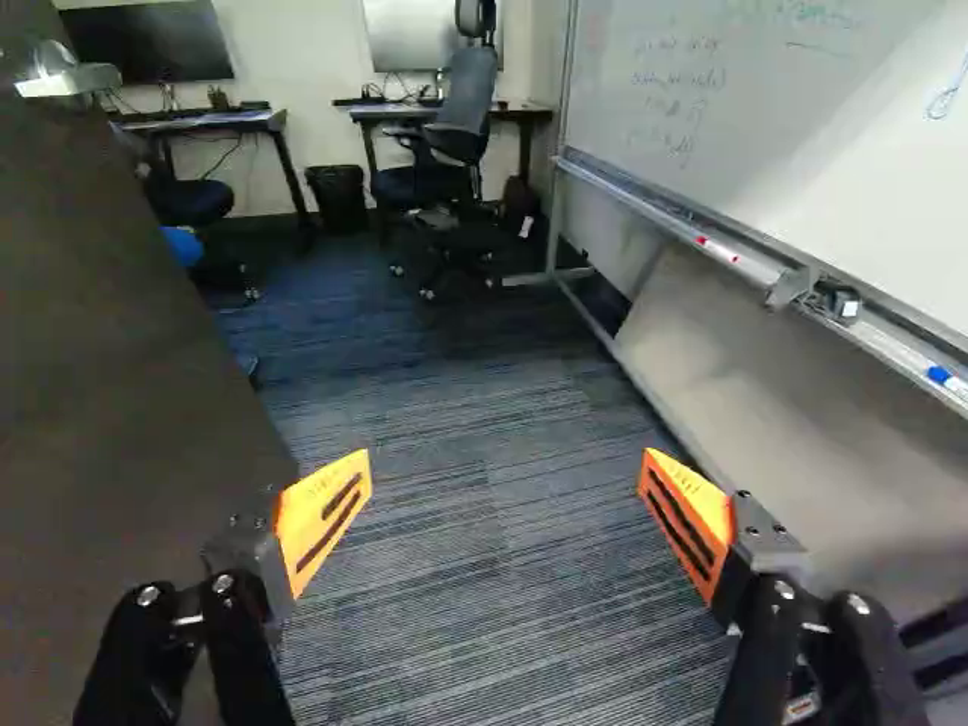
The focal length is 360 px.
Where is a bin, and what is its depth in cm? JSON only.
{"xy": [336, 198], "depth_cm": 253.3}
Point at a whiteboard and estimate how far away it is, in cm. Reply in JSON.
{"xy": [787, 136], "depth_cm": 68.7}
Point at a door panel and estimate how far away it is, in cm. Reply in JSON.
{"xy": [123, 348], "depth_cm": 50.7}
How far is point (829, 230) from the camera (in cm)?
65.0
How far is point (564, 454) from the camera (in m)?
1.229
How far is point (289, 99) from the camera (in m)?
2.295
